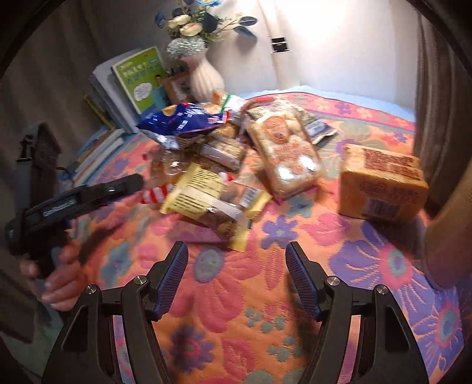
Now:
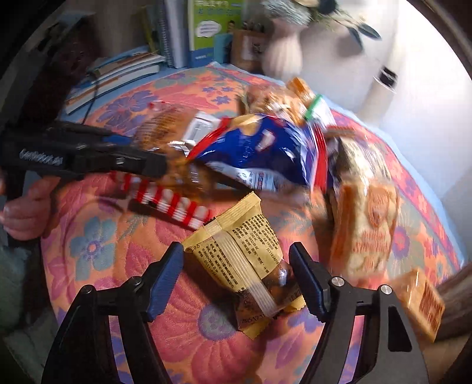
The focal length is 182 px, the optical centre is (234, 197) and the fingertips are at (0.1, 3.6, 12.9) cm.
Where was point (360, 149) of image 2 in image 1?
[265, 108]
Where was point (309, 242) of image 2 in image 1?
[256, 185]
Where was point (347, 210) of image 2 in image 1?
[257, 146]
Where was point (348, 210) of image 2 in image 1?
[257, 145]
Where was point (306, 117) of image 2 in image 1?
[220, 112]
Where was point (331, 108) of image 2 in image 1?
[247, 97]
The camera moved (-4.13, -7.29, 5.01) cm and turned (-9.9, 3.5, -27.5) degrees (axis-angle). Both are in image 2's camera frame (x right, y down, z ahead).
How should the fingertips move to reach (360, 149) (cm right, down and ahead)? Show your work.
Match in image 1: (265, 108)
Lens distortion: too large to triangulate
Estimated depth ≈ 14.4 cm
Right of the camera ≈ 12.5 cm
Down from the camera ≈ -4.8 cm
Offset = (right, down, depth) - fingertips = (12.5, -4.8, 14.4) - (0.1, 3.6, 12.9) = (12.4, -8.4, 1.5) cm
Between the fingers? no
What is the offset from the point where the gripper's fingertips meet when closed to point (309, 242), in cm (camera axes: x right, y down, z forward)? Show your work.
Match in image 1: (256, 185)
Lens distortion: small
Corrected for the turn = (256, 185) rotated by (9.9, -3.5, 27.5) degrees = (256, 163)
Parallax in y = 163 - 242 = -79 px
Pixels from centre = 163 - 197 = -34 px
Depth = (focal length · move down - pixels from centre · move ahead) / parallax = (182 · (-7.29) - (-34) · 5.01) / (-79) = (-1326.78 - (-170.34)) / (-79) = -1156.44 / (-79) = 14.6 cm
Right of the camera ≈ 6.6 cm
Down from the camera ≈ 3.9 cm
Offset = (right, down, depth) - fingertips = (6.6, 3.9, 14.6) - (0.1, 3.6, 12.9) = (6.5, 0.3, 1.7) cm
Between the fingers? no
